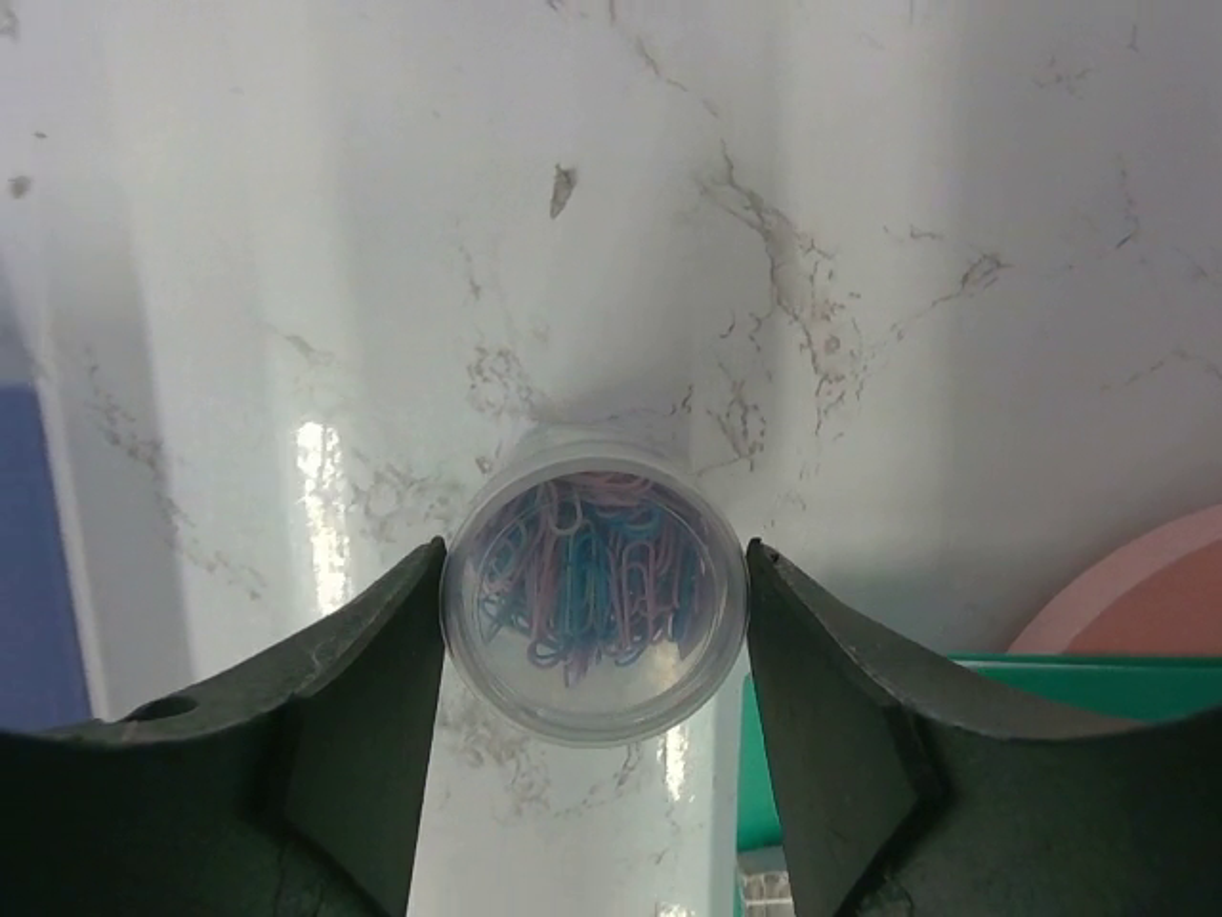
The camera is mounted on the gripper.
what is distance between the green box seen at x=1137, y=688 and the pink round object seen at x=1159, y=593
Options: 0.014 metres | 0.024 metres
0.024 metres
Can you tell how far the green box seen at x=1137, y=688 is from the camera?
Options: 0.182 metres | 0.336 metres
0.182 metres
